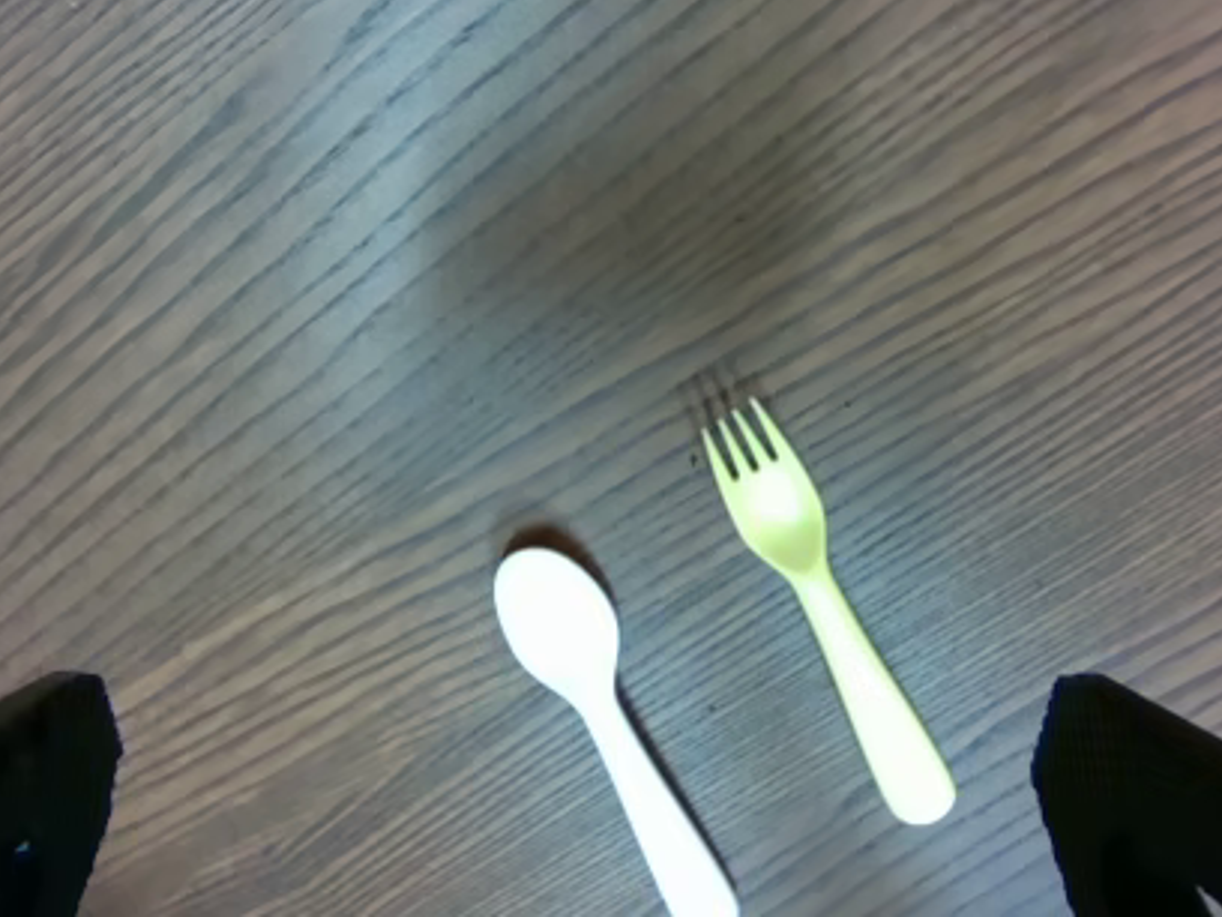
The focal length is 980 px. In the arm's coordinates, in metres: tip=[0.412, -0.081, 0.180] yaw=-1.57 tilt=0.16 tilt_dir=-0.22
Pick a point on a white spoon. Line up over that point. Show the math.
White spoon: pixel (552, 603)
Spot straight below the gripper: (541, 319)
Error right in the picture ≈ 0.003 m
Error up in the picture ≈ -0.086 m
Picture right, in the arm's axes = (cos(yaw), sin(yaw)) = (cos(-1.57), sin(-1.57)) = (0.001, -1.000)
Picture up, in the arm's axes = (-sin(yaw), cos(yaw)) = (1.000, 0.001)
Move = error right × picture right + error up × picture up = 0.003 × (0.001, -1.000) + (-0.086) × (1.000, 0.001) = (-0.086, -0.003) m
Target = tip + move = (0.412, -0.081) + (-0.086, -0.003) = (0.326, -0.084) m
Length of the move = √((-0.086)² + (-0.003)²) = 0.086 m
Lined up to begin with (within 0.02 m)? 0.086 ≥ 0.02, so no
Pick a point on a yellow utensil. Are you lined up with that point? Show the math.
Yellow utensil: pixel (765, 483)
Spot straight below the gripper: (541, 319)
Error right in the picture ≈ 0.065 m
Error up in the picture ≈ -0.047 m
Picture right, in the arm's axes = (cos(yaw), sin(yaw)) = (cos(-1.57), sin(-1.57)) = (0.001, -1.000)
Picture up, in the arm's axes = (-sin(yaw), cos(yaw)) = (1.000, 0.001)
Move = error right × picture right + error up × picture up = 0.065 × (0.001, -1.000) + (-0.047) × (1.000, 0.001) = (-0.047, -0.065) m
Target = tip + move = (0.412, -0.081) + (-0.047, -0.065) = (0.365, -0.146) m
Length of the move = √((-0.047)² + (-0.065)²) = 0.080 m
Lined up (within 0.02 m)? 0.080 ≥ 0.02, so no
